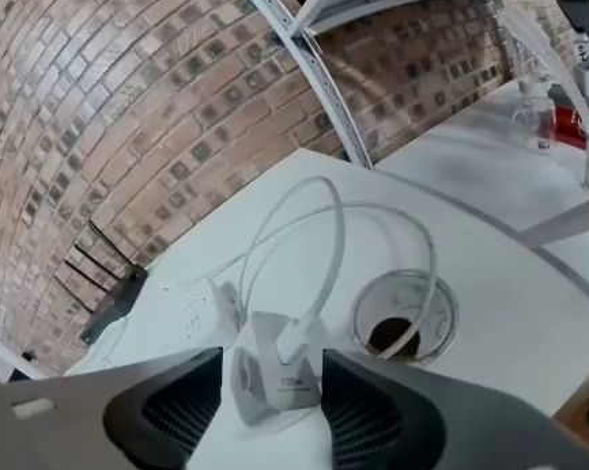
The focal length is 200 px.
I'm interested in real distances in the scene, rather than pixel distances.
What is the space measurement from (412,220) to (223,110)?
0.49 meters

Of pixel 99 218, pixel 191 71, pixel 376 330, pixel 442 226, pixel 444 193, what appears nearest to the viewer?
pixel 376 330

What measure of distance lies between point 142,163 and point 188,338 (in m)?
0.51

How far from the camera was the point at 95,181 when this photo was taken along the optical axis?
0.43m

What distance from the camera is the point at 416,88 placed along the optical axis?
1.686ft

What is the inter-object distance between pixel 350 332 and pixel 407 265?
0.202 feet

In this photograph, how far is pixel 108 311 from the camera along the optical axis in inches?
13.53

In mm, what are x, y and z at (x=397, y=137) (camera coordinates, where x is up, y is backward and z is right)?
(299, -576, 319)

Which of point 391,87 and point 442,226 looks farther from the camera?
point 391,87

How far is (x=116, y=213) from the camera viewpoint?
484 mm

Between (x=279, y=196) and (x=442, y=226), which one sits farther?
(x=279, y=196)

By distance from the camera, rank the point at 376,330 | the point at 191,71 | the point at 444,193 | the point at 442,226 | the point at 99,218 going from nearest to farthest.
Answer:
the point at 376,330, the point at 442,226, the point at 444,193, the point at 191,71, the point at 99,218

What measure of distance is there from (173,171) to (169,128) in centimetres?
11.4

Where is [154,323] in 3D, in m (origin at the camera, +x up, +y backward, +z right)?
(-0.141, -0.264, -0.222)

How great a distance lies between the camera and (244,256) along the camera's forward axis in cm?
26.7

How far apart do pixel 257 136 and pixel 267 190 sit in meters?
0.19

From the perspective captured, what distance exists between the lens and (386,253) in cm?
15.3

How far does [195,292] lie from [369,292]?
6.88 inches

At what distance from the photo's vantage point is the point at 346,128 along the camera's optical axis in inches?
19.12

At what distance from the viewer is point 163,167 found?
473 millimetres

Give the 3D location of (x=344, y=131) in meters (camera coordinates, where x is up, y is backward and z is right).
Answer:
(0.260, -0.485, 0.128)

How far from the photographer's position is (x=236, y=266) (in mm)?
258

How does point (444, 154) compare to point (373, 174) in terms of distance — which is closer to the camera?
point (373, 174)
